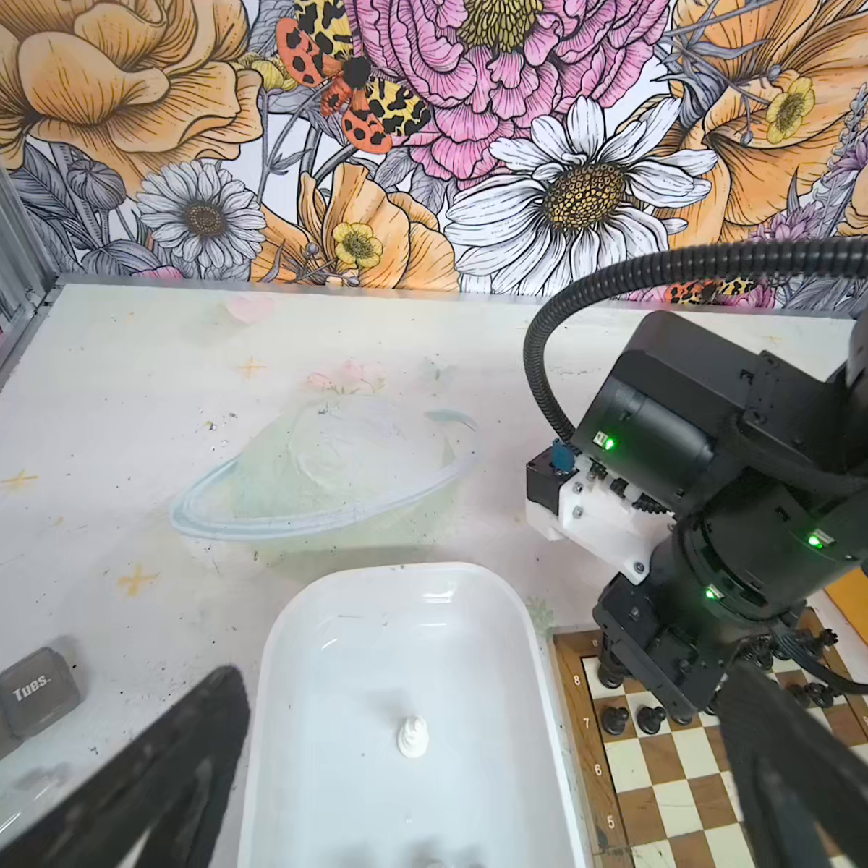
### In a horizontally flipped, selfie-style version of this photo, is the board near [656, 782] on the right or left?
Left.

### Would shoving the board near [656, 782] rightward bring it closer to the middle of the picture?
No.

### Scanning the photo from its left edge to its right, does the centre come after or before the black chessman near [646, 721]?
Before.

